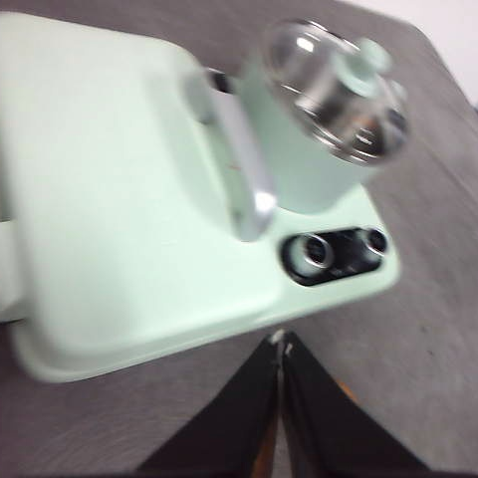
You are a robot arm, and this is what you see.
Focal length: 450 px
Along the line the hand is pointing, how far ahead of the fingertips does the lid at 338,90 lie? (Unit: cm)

29.4 cm

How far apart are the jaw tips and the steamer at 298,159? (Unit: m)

0.263 m

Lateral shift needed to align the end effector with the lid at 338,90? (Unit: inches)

Right 1.9 in

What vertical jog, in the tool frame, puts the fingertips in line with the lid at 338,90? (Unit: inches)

Up 2.2 in

